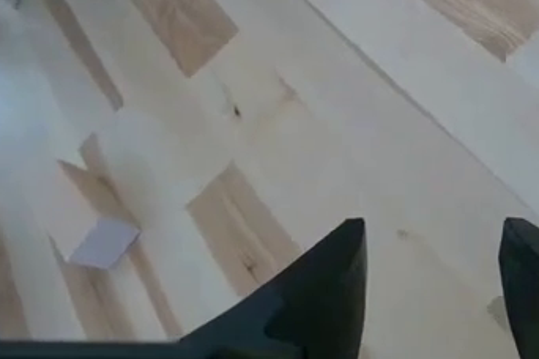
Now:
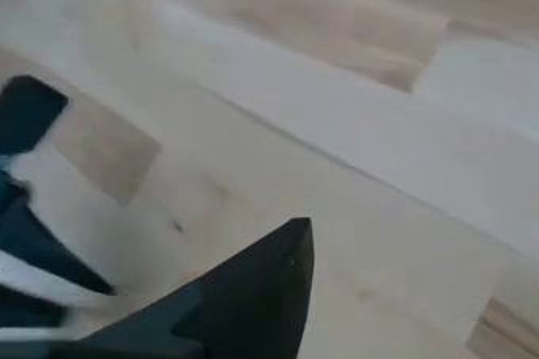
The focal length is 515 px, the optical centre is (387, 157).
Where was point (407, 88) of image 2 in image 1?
[502, 57]
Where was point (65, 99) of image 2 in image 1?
moved
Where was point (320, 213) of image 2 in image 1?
[383, 145]
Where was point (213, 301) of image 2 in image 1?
on the gripper
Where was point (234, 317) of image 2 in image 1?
on the gripper
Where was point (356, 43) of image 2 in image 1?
out of view
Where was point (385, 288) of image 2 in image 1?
[426, 233]
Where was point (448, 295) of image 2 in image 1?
[485, 258]
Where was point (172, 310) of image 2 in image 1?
on the gripper
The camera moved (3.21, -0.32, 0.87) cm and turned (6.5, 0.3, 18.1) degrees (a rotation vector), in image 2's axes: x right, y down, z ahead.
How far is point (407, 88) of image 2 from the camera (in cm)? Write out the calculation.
Match in image 1: (502, 57)
Lens distortion: small
Without the rotation = (502, 57) rotated by (-6.5, -0.3, -18.1) degrees = (470, 86)
Parallax in x = 470 - 407 = 63 px
Pixels from centre = 470 - 387 = 83 px
Depth = (focal length × move right - pixels from centre × move ahead) / parallax = (515 × 3.21 - 83 × 0.87) / 63 = (1653.15 - 72.21) / 63 = 1580.94 / 63 = 25.1 cm
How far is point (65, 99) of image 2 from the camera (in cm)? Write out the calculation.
Match in image 1: it moved, so can't triangulate
Depth ≈ 25.4 cm
